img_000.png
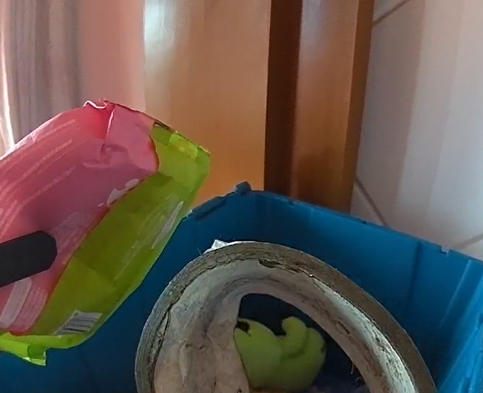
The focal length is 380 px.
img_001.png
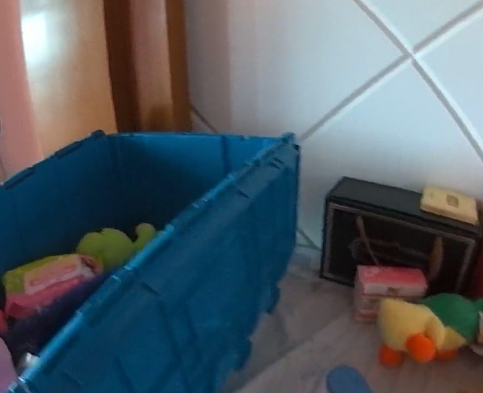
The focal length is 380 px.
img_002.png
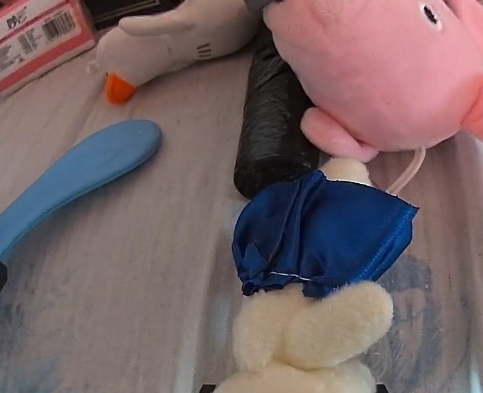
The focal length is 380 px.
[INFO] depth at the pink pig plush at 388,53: 11.4 cm
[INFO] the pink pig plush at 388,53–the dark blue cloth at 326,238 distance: 6.7 cm
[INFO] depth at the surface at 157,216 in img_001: 73.0 cm
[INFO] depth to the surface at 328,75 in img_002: 12.6 cm
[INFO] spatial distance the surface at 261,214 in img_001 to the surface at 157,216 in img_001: 34.2 cm
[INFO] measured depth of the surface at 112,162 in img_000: 15.2 cm
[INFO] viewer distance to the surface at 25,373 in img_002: 15.3 cm
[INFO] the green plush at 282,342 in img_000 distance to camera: 50.3 cm
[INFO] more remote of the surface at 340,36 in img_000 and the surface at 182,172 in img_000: the surface at 340,36 in img_000
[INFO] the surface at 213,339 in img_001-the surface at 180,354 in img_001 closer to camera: the surface at 180,354 in img_001
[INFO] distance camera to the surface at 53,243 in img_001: 60.4 cm
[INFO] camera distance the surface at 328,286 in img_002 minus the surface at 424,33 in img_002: -2.1 cm
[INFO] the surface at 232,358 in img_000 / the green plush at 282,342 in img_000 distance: 43.0 cm
